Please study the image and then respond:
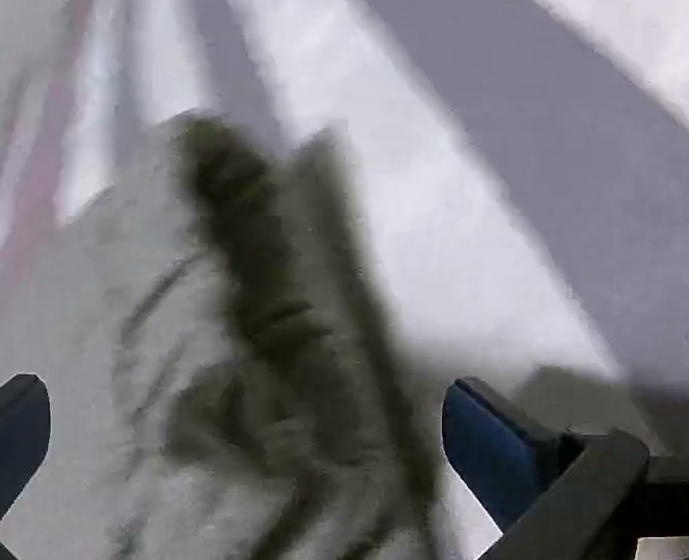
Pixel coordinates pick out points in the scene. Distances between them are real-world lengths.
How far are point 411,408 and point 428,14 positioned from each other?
0.500ft

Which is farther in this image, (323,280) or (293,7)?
(293,7)

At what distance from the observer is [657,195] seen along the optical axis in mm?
173

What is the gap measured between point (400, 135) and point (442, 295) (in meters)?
0.070

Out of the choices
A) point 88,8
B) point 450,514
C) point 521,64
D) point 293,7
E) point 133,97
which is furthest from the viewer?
point 88,8

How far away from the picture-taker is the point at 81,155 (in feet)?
1.919

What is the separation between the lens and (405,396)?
8.05 inches

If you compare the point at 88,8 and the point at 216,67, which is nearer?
the point at 216,67

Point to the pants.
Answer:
[249,400]

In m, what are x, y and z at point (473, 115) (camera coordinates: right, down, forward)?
(0.041, -0.050, 0.237)

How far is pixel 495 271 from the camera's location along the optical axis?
20.6 cm

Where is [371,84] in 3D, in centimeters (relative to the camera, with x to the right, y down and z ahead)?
(1.1, -7.4, 29.0)

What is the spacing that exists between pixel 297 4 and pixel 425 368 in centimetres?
23.7

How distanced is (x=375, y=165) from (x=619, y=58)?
0.319 ft

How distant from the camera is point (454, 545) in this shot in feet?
0.532

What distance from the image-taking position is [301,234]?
0.252 meters

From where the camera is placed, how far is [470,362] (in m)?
0.199

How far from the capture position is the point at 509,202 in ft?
0.691
